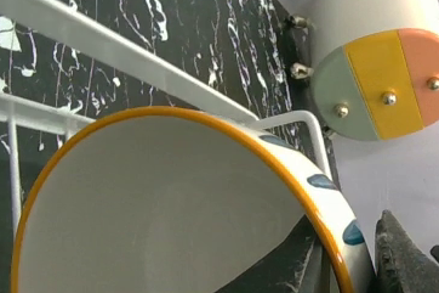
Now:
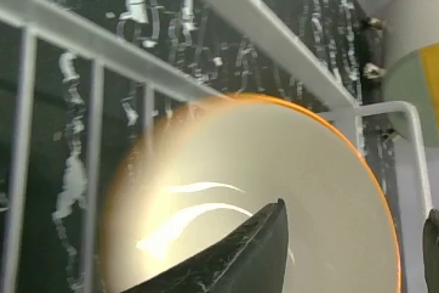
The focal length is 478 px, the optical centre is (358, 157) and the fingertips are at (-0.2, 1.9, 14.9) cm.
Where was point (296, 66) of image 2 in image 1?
[179, 87]
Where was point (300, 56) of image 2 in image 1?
[179, 78]
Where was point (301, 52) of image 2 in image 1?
[179, 75]
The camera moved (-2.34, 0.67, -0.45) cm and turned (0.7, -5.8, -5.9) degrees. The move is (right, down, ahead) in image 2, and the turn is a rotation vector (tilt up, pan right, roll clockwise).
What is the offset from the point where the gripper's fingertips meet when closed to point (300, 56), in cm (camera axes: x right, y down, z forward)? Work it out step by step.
Same point in image 1: (179, 78)
Lens distortion: small
Corrected for the turn = (179, 78) rotated by (-0.7, 5.8, 5.9) degrees = (241, 71)
Disparity in x = 241 - 300 = -59 px
Pixels from centre = 241 - 358 = -117 px
Depth = (focal length · move right - pixels from centre · move ahead) / disparity = (478 · (-2.34) - (-117) · (-0.45)) / (-59) = (-1118.52 - 52.65) / (-59) = -1171.17 / (-59) = 19.9 cm
Right of the camera = (x - centre x) · depth / focal length = (300 - 358) · 19.9 / 478 = -2.4 cm
Down from the camera = (y - centre y) · depth / focal length = (56 - 157) · 19.9 / 478 = -4.2 cm
Offset = (right, down, depth) - fingertips = (-2.4, -4.2, 19.9) - (-0.2, 1.9, 14.9) = (-2.2, -6.1, 5.0) cm
Between the fingers? no
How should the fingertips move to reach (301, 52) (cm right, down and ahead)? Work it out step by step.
Same point in image 1: (179, 75)
Lens distortion: small
Corrected for the turn = (179, 75) rotated by (-0.7, 5.8, 5.9) degrees = (241, 68)
Disparity in x = 241 - 301 = -60 px
Pixels from centre = 241 - 358 = -117 px
Depth = (focal length · move right - pixels from centre · move ahead) / disparity = (478 · (-2.34) - (-117) · (-0.45)) / (-60) = (-1118.52 - 52.65) / (-60) = -1171.17 / (-60) = 19.5 cm
Right of the camera = (x - centre x) · depth / focal length = (301 - 358) · 19.5 / 478 = -2.3 cm
Down from the camera = (y - centre y) · depth / focal length = (52 - 157) · 19.5 / 478 = -4.3 cm
Offset = (right, down, depth) - fingertips = (-2.3, -4.3, 19.5) - (-0.2, 1.9, 14.9) = (-2.1, -6.2, 4.6) cm
Between the fingers? no
